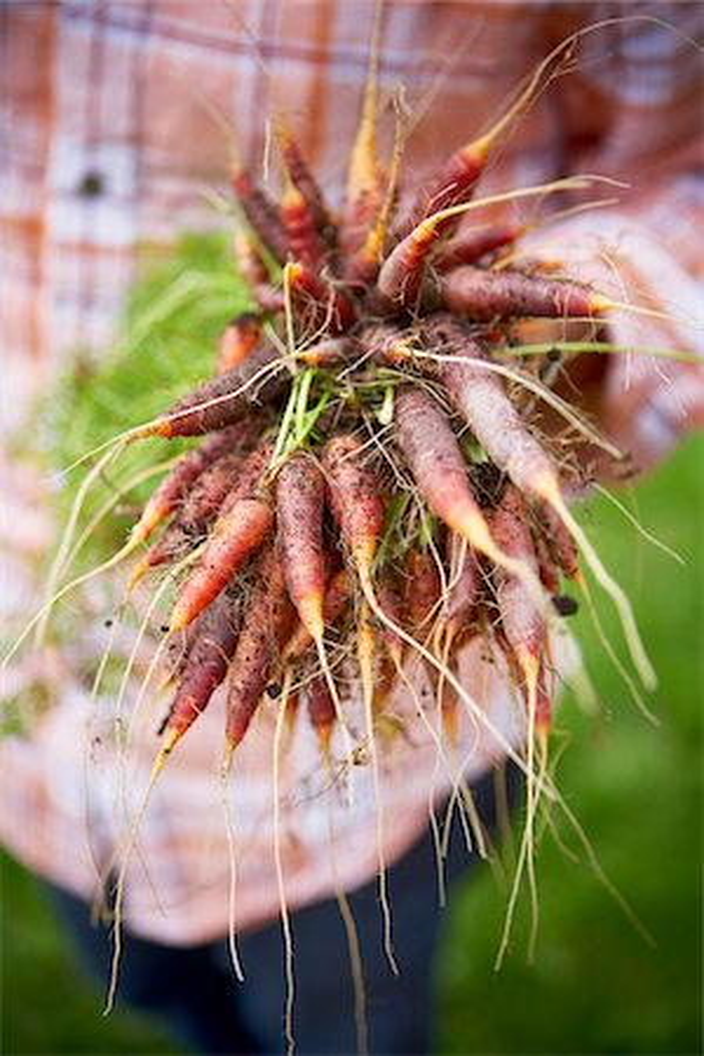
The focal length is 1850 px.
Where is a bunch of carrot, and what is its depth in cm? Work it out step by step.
Location: (367, 456)
Endpoints: (325, 747), (371, 80)
Size in pixels = sqrt((371 - 325)**2 + (747 - 80)**2) = 669 px
Actual size ~ 26.4 cm
Depth = focal length * actual size / size in pixels = 1850 * 26.4 / 669 = 73.0 cm
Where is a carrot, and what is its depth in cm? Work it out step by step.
Location: (256, 646)
Endpoints: (226, 768), (275, 550)
Size in pixels = sqrt((275 - 226)**2 + (768 - 550)**2) = 223 px
Actual size ~ 8.8 cm
Depth = focal length * actual size / size in pixels = 1850 * 8.8 / 223 = 73.0 cm
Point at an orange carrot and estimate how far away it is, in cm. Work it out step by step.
Location: (519, 599)
Endpoints: (508, 489), (538, 733)
Size in pixels = sqrt((538 - 508)**2 + (733 - 489)**2) = 246 px
Actual size ~ 9.3 cm
Depth = focal length * actual size / size in pixels = 1850 * 9.3 / 246 = 69.9 cm
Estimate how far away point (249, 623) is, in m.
0.73
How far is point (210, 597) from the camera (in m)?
0.72
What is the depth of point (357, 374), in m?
0.74
